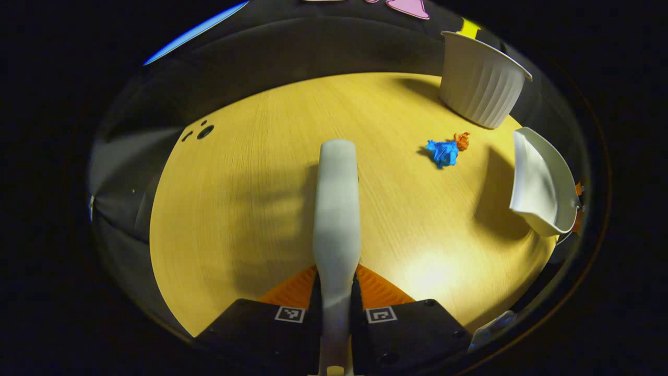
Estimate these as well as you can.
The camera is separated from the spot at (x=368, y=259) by 14.7 cm.
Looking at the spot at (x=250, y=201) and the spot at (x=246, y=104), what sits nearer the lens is the spot at (x=250, y=201).
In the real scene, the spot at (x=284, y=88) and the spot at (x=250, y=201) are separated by 34.4 cm, point to point.
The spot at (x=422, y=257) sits 14.0 cm from the camera.
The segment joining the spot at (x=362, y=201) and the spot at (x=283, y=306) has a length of 13.7 cm.
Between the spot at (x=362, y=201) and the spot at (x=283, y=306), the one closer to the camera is the spot at (x=283, y=306).
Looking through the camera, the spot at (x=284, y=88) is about 33.4 cm away.
